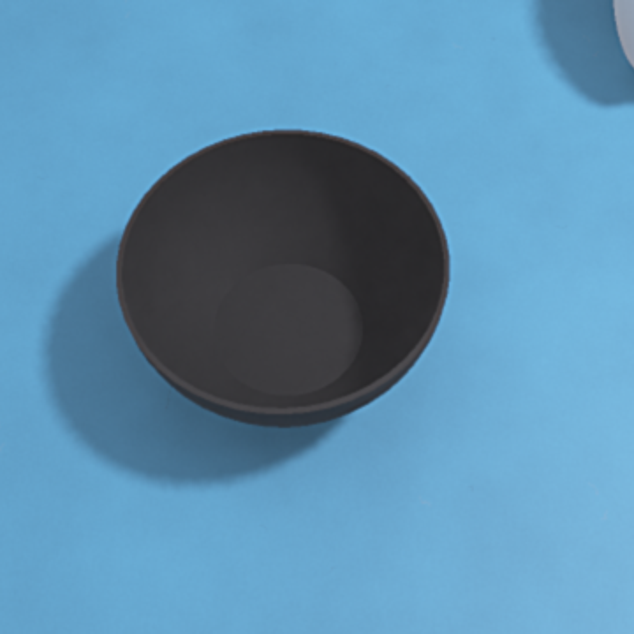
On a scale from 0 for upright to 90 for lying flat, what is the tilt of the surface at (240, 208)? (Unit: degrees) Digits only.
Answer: 34
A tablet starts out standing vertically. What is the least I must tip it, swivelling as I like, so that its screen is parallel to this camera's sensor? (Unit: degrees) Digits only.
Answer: 61
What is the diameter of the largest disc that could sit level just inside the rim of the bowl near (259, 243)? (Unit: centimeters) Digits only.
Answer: 9
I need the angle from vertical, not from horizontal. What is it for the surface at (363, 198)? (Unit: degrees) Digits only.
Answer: 24
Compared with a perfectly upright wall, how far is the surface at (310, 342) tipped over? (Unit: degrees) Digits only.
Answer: 90
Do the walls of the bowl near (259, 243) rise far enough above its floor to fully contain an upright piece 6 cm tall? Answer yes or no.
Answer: No
